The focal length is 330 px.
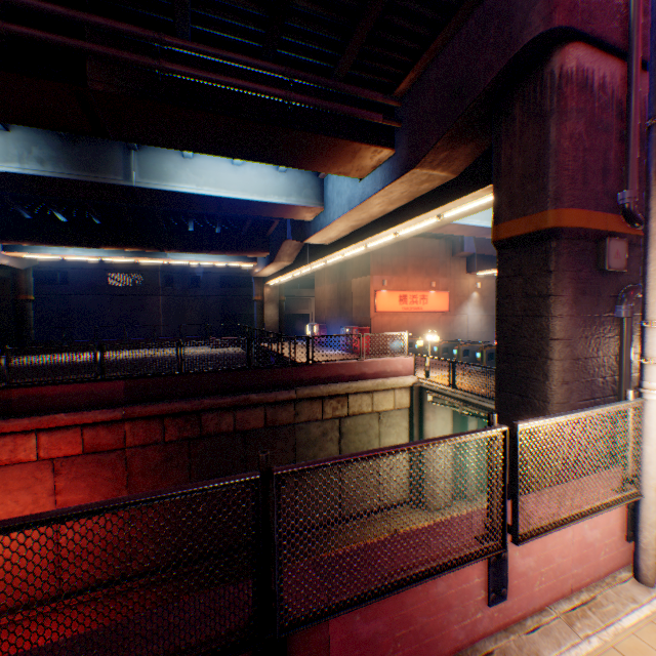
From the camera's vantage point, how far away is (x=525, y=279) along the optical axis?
6375 millimetres

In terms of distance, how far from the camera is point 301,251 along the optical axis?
72.2 feet

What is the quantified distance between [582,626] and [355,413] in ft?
36.9

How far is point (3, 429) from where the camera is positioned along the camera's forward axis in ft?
32.5

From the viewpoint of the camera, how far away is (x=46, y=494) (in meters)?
10.5

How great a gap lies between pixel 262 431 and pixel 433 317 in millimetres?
17710

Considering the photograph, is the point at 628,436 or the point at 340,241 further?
the point at 340,241

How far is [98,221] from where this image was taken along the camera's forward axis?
20203 millimetres

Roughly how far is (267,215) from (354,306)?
12.8 meters

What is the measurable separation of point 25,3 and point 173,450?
11873 millimetres

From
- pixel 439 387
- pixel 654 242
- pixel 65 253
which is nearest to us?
pixel 654 242

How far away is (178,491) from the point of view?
198 cm

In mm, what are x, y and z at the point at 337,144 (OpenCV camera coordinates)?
(260, -4921, 8773)

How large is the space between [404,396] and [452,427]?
310cm

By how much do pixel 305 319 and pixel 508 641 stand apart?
154ft

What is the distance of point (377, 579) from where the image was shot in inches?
102

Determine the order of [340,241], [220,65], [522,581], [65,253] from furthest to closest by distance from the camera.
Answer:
1. [65,253]
2. [340,241]
3. [220,65]
4. [522,581]

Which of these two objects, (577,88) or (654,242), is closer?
(654,242)

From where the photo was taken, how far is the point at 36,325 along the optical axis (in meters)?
39.8

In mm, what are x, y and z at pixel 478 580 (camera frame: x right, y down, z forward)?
(1484, 2497, 3242)

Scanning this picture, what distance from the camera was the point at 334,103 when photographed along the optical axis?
27.7 ft

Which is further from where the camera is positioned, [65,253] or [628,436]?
[65,253]

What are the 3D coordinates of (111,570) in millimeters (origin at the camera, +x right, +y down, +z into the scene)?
(-7467, 8349, 11297)
